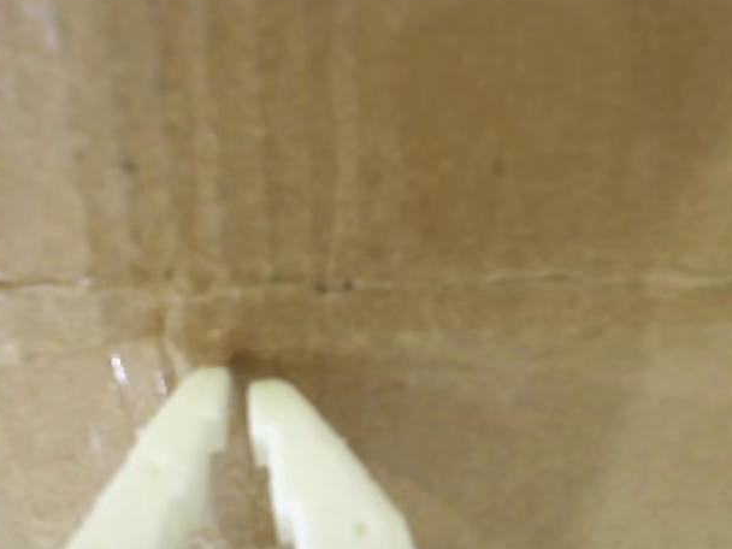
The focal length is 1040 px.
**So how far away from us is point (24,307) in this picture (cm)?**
9.7

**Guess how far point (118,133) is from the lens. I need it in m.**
0.093

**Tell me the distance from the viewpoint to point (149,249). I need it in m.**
0.096

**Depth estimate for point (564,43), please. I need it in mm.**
91

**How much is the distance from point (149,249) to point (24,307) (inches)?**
0.5

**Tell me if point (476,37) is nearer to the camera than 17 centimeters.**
yes

